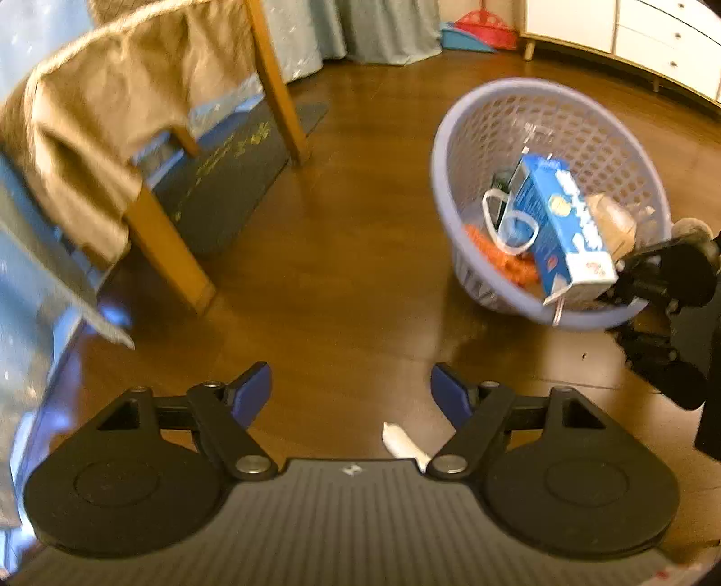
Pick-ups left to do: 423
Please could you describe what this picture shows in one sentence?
An open black gripper is seen above a shiny brown floor, with a tilted lilac basket of assorted items and a second dark gripper on the right, and wooden legs draped with gold fabric on the left.

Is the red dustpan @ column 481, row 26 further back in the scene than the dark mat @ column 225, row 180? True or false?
true

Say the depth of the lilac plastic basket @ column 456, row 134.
approx. 25.2 cm

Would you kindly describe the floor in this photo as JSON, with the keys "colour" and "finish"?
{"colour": "brown", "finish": "shiny"}

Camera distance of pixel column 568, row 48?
approx. 93.7 cm

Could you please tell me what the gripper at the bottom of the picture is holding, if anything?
The gripper at the bottom is open and isn't holding anything.

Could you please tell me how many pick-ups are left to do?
423 pick-ups

